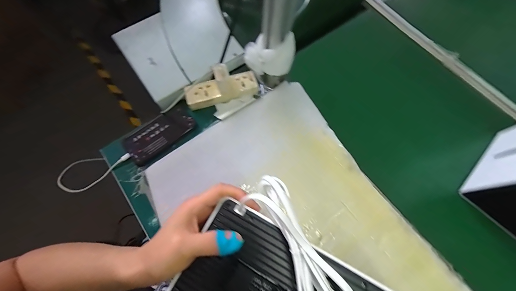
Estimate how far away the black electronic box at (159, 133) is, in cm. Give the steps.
Edge pixels: (129, 154), (187, 112)
Actual size ~ 16.2 cm
Size in pixels = sqrt((187 - 129)**2 + (154 - 112)**2) = 72 px
Focal length ~ 220 px
Distance from the camera = focal length * actual size / size in pixels = 220 * 16.2 / 72 = 49.5 cm
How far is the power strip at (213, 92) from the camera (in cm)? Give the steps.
Edge pixels: (185, 100), (257, 81)
Actual size ~ 17.6 cm
Size in pixels = sqrt((257 - 185)**2 + (100 - 81)**2) = 74 px
Distance from the camera = focal length * actual size / size in pixels = 220 * 17.6 / 74 = 52.3 cm
